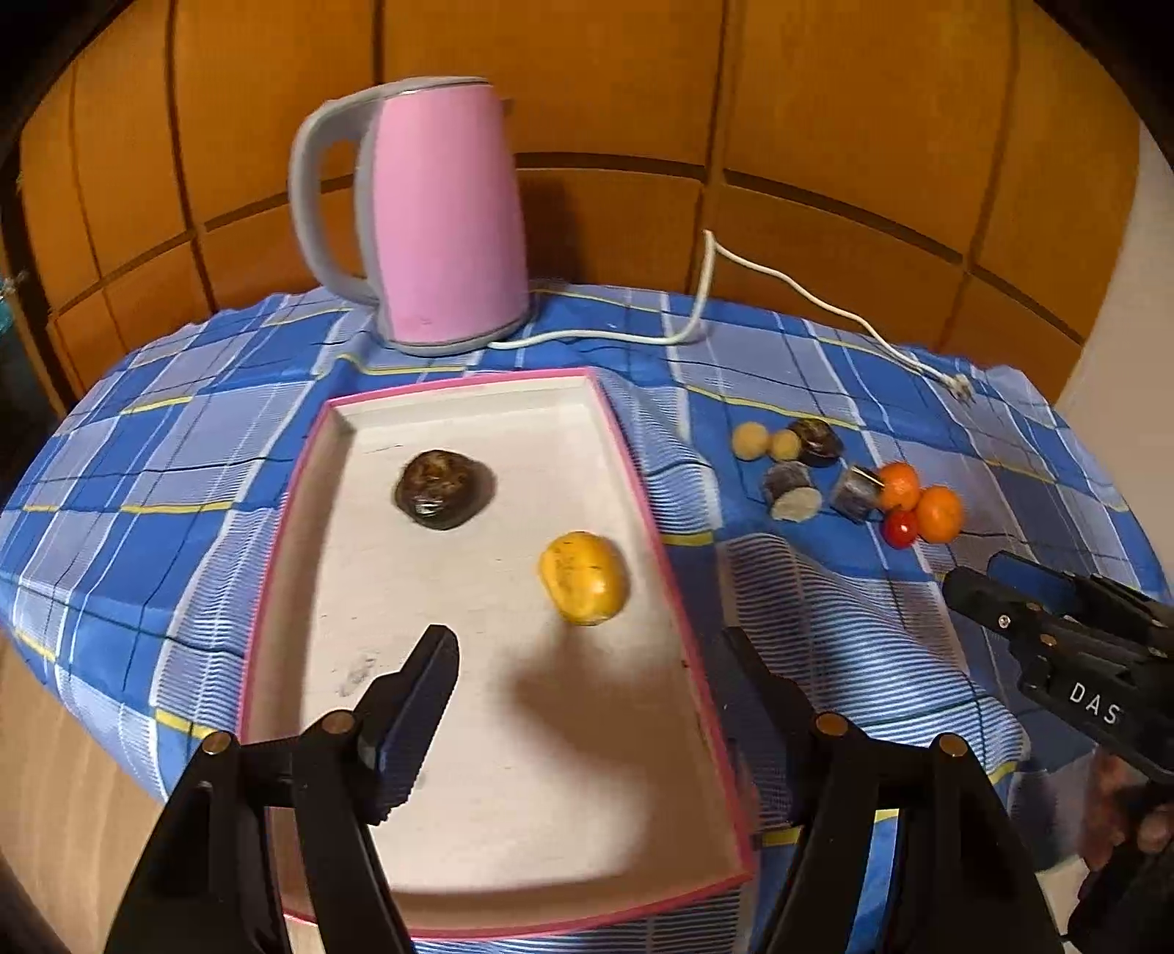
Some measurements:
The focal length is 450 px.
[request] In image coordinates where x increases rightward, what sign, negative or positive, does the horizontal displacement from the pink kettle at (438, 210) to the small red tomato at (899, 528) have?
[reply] positive
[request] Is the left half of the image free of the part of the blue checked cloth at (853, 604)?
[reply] yes
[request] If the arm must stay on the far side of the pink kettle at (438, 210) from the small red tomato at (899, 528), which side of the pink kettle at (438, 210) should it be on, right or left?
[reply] left
